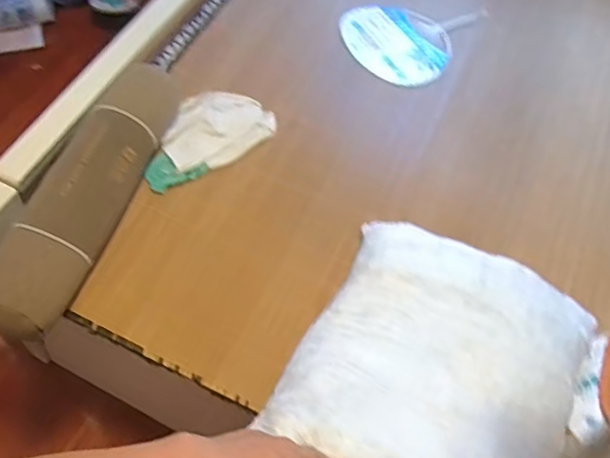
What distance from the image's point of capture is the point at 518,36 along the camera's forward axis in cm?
123.3

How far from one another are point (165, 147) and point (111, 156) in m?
0.12

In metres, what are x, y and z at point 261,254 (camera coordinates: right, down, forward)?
(-0.069, 0.039, 0.890)

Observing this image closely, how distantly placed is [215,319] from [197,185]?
236 millimetres

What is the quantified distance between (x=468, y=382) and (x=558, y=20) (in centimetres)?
88.3

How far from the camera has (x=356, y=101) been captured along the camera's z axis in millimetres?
1102

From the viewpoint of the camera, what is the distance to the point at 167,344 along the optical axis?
78.5 centimetres

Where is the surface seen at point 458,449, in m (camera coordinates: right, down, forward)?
(0.156, 0.230, 0.633)

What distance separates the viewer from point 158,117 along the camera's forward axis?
38.38 inches

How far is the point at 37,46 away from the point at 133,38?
767 mm

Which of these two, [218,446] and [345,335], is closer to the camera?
[218,446]

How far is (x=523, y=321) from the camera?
780mm

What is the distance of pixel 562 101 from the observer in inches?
46.17

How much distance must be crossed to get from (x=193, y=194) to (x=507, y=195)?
0.52 meters

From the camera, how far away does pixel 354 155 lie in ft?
3.37

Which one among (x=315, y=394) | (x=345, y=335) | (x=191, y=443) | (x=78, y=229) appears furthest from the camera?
(x=78, y=229)

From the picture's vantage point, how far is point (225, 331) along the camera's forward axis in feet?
2.65

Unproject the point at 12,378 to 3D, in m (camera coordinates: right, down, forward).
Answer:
(-0.630, 0.323, 1.182)

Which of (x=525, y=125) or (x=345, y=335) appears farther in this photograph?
(x=525, y=125)

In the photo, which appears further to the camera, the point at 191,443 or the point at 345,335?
the point at 345,335

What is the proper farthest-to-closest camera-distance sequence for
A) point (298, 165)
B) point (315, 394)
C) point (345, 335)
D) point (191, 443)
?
point (298, 165) > point (345, 335) > point (315, 394) > point (191, 443)

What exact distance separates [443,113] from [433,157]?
99 millimetres

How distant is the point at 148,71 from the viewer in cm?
98.8
